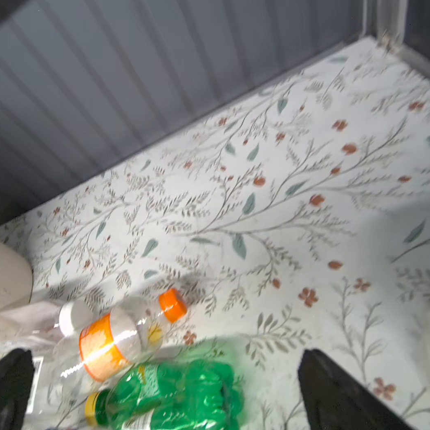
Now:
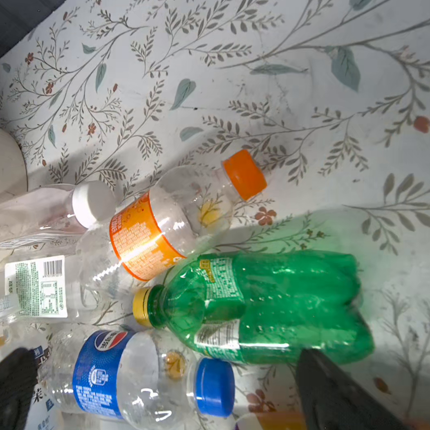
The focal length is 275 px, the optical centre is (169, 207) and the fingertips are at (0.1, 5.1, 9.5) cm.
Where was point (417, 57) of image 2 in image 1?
[273, 244]
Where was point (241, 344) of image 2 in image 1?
[151, 429]
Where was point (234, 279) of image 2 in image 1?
[157, 380]
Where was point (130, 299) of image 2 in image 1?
[85, 402]
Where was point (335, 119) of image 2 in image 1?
[233, 275]
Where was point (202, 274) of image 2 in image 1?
[138, 377]
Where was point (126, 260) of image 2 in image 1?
[87, 360]
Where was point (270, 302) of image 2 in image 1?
[175, 398]
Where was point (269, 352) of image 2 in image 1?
out of view
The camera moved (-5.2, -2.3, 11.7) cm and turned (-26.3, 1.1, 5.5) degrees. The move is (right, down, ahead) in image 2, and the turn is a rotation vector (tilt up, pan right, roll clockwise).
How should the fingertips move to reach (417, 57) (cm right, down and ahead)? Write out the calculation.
In image 1: (273, 244)
Lens distortion: small
Corrected for the turn = (273, 244) rotated by (26.3, -1.1, -5.5) degrees = (269, 104)
Disparity in x = 269 − 417 = -148 px
Pixels from centre = 269 − 169 = 100 px
Depth = (focal length × move right − pixels from centre × move ahead) / disparity = (275 × (-5.2) − 100 × 11.7) / (-148) = (-1430 − 1170) / (-148) = -2600 / (-148) = 17.6 cm
Right of the camera ≈ 16.0 cm
Down from the camera ≈ -9.0 cm
Offset = (right, down, depth) − fingertips = (16.0, -9.0, 17.6) − (0.1, 5.1, 9.5) = (15.9, -14.1, 8.1) cm
Between the fingers? no
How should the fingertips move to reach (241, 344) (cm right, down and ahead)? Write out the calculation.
In image 1: (151, 429)
Lens distortion: small
Corrected for the turn = (151, 429) rotated by (26.3, -1.1, -5.5) degrees = (162, 269)
Disparity in x = 162 − 241 = -79 px
Pixels from centre = 162 − 169 = -7 px
Depth = (focal length × move right − pixels from centre × move ahead) / disparity = (275 × (-5.2) − (-7) × 11.7) / (-79) = (-1430 − (-81.9)) / (-79) = -1348.1 / (-79) = 17.1 cm
Right of the camera ≈ 4.5 cm
Down from the camera ≈ 8.0 cm
Offset = (right, down, depth) − fingertips = (4.5, 8.0, 17.1) − (0.1, 5.1, 9.5) = (4.4, 2.9, 7.6) cm
Between the fingers? no
